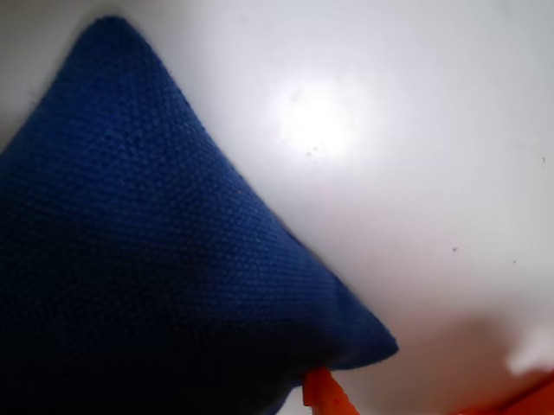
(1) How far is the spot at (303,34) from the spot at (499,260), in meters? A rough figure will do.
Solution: about 0.08 m
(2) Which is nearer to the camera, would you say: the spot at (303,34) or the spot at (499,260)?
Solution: the spot at (303,34)
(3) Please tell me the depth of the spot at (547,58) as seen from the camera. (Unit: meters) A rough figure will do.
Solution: about 0.06 m
